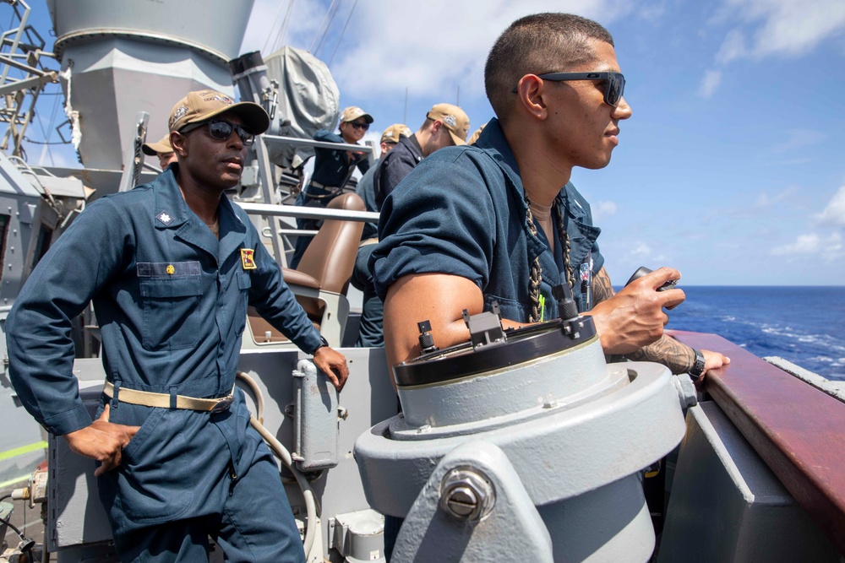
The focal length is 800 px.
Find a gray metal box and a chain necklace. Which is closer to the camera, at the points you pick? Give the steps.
Gray metal box: at (314, 419), depth ≈ 206.4 cm
Chain necklace: at (535, 262), depth ≈ 131.2 cm
Comparison: 131.2 < 206.4
Closer: chain necklace
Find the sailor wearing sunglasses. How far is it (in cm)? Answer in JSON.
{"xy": [522, 206], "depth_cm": 128.0}
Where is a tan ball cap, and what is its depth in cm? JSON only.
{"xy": [214, 108], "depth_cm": 187.6}
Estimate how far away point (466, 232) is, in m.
1.152
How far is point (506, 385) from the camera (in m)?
0.952
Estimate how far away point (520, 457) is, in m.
0.904
